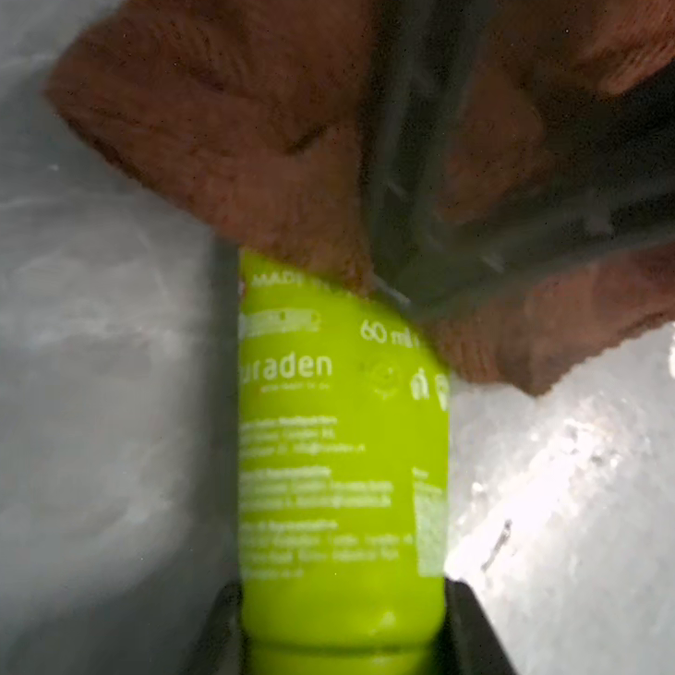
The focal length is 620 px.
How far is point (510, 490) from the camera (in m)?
0.112
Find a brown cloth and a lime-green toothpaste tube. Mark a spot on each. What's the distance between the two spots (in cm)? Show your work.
Brown cloth: pixel (215, 84), depth ~ 9.6 cm
Lime-green toothpaste tube: pixel (339, 372), depth ~ 9.0 cm
Offset across the image ~ 4.5 cm
Depth offset = 9.6 - 9.0 = 0.6 cm
Total distance = sqrt(offset across the image**2 + depth offset**2) = sqrt(4.5**2 + 0.6**2) = 4.5 cm
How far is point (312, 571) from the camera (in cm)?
8.4
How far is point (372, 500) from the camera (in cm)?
8.6
